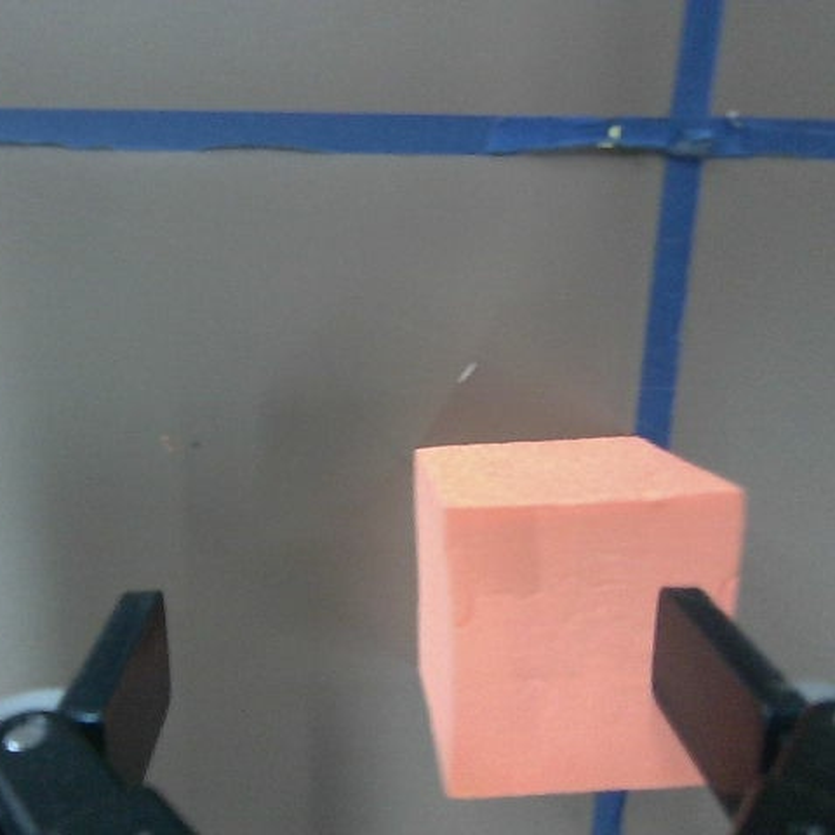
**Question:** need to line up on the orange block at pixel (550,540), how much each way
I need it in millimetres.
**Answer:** right: 28 millimetres and up: 13 millimetres

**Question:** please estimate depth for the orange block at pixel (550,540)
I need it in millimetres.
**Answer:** 162 millimetres

